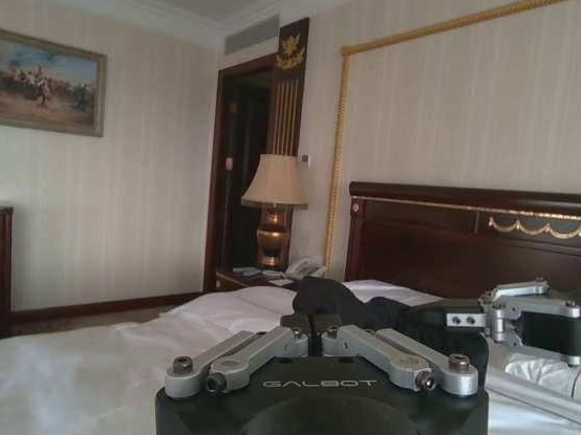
- How far apart are point x=43, y=62 and point x=200, y=191 in real space, point to point?
A: 1.50 m
B: 3.06 m
- A: 1.50 m
- In the actual world, point x=249, y=146 is how far from point x=106, y=167?
A: 0.63 m
B: 1.19 m
- B: 1.19 m
- Camera-to-point x=438, y=256 range?
A: 0.48 m
B: 0.98 m
C: 1.97 m
- C: 1.97 m
- Please tell me the depth of point x=43, y=62 as seen from the camera.
A: 22.25 m
B: 5.60 m
C: 11.16 m
D: 2.81 m
- D: 2.81 m
- does point x=106, y=167 exceed 1.3 m in distance from the camera
A: No
B: Yes
- B: Yes
- What's the as-the-crow-flies distance from point x=438, y=256 to point x=177, y=30?
A: 1.32 m
B: 2.76 m
- B: 2.76 m
- Tell me how far into the scene point x=177, y=30 sits, measured from the camera.
A: 1.55 m
B: 2.29 m
C: 3.40 m
- C: 3.40 m
- Depth estimate for point x=200, y=191, please.
A: 2.07 m
B: 1.17 m
C: 3.69 m
- C: 3.69 m
